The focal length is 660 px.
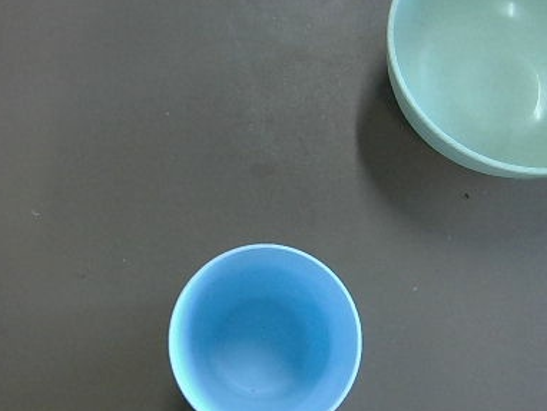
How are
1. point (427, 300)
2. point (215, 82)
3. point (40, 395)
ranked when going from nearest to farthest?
point (40, 395), point (427, 300), point (215, 82)

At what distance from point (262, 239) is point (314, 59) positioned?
0.360ft

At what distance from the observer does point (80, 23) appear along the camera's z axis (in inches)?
15.14

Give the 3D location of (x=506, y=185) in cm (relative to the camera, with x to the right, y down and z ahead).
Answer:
(12.6, -1.1, 37.3)

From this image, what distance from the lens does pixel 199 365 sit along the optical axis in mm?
310

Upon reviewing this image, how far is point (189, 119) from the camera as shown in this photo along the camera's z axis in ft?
1.225

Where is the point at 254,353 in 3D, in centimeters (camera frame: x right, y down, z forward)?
(-1.0, 7.7, 34.3)

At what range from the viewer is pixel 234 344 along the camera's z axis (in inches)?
13.49

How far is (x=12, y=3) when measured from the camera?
0.386m

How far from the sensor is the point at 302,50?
387mm

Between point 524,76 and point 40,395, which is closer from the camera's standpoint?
point 40,395

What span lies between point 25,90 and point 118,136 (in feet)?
0.203

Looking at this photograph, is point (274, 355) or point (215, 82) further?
point (215, 82)

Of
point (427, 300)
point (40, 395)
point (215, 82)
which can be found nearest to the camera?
point (40, 395)

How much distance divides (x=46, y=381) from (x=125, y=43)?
19.5 centimetres

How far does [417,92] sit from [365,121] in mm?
31

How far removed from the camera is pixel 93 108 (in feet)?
1.221

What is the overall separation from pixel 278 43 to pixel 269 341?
170 mm

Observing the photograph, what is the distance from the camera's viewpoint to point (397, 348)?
34.9 cm

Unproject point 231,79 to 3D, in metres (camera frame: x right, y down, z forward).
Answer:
(-0.024, -0.072, 0.380)

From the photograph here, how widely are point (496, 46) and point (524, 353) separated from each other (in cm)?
16.8

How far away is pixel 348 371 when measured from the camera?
0.266 m
